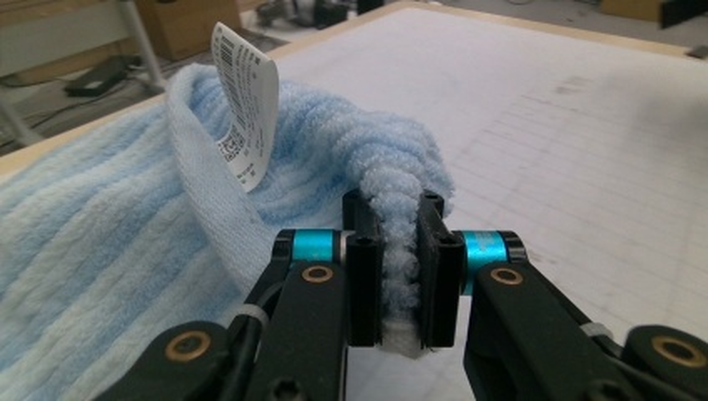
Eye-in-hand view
1. Of the surface at (384, 32) and the white printed care label at (244, 101), which one is farther from the camera?
surface at (384, 32)
2. Tell me the distance between the camera and the surface at (55, 86). I need it in cm. Number only.
188.7
3. Compare the depth of the surface at (199, 94) and the surface at (79, 375); which is closer to the camera?
surface at (79, 375)
